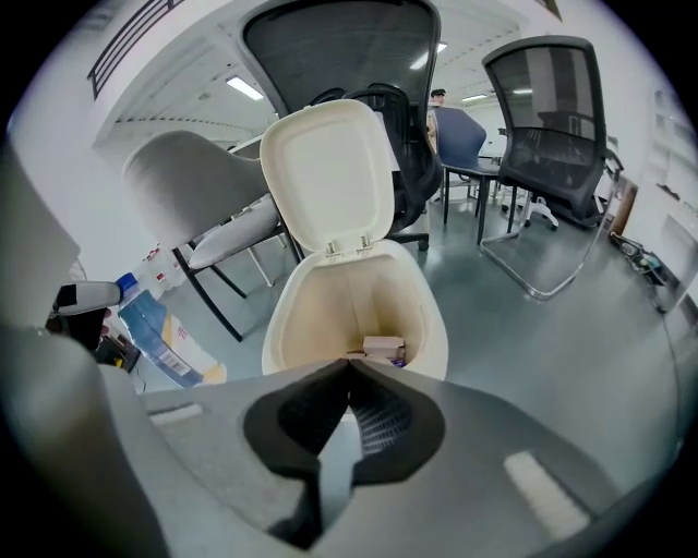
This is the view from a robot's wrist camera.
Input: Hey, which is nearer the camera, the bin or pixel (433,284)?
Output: Between pixel (433,284) and the bin, the nearer to the camera turns out to be the bin.
